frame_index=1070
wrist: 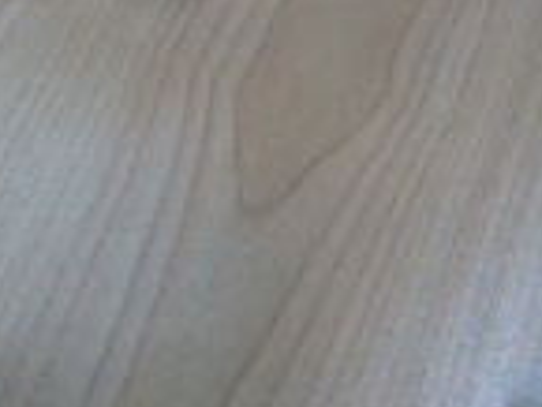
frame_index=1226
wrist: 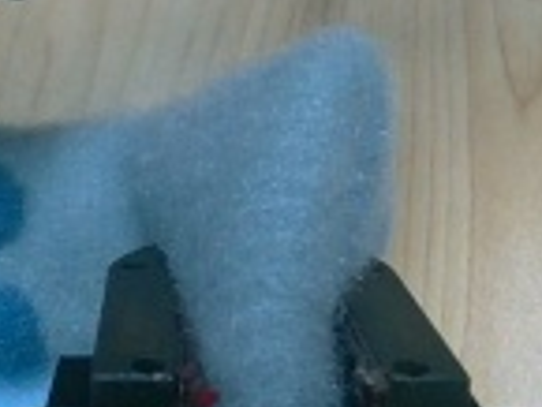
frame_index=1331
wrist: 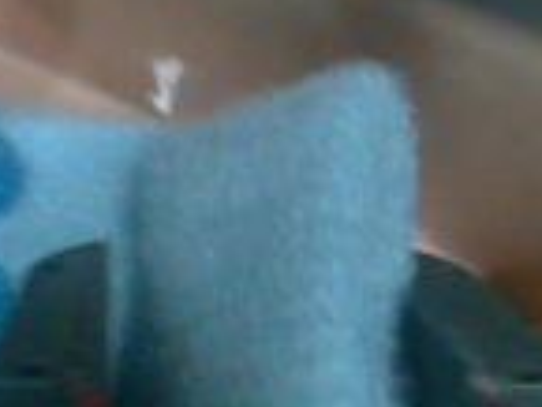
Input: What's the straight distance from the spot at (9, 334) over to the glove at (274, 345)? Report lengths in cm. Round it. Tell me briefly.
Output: They're about 3 cm apart.
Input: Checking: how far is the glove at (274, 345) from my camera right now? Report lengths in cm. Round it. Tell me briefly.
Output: That's 8 cm.
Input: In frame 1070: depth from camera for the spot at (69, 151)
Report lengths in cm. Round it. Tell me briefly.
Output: Depth: 13 cm.
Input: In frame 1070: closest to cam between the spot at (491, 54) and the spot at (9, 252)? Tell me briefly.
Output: Should be the spot at (9, 252).
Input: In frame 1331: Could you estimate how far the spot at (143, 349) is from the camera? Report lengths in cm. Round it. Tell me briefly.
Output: Somewhere near 9 cm.
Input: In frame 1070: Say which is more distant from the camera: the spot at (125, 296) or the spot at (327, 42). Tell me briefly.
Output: The spot at (327, 42) is the more distant one.
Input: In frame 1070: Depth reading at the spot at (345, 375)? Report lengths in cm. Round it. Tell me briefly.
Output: It's roughly 11 cm from the lens.
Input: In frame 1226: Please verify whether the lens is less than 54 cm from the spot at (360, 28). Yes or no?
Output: yes
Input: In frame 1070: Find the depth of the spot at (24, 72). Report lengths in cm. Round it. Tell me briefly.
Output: That's 13 cm.
